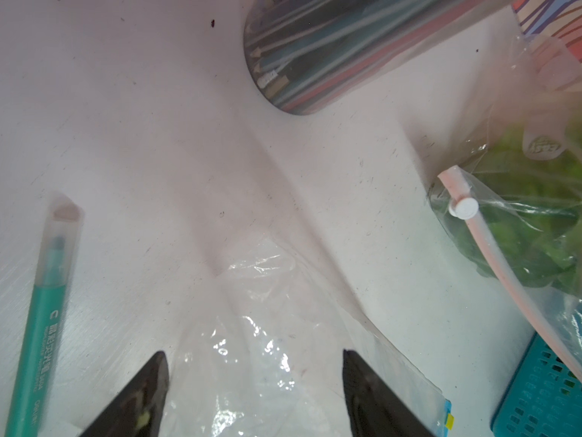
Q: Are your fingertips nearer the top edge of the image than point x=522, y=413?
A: yes
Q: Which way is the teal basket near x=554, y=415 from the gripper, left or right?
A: right
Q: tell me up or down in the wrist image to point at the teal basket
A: down
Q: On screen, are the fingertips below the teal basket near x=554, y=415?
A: no
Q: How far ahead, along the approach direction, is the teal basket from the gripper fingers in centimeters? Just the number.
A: 10.0
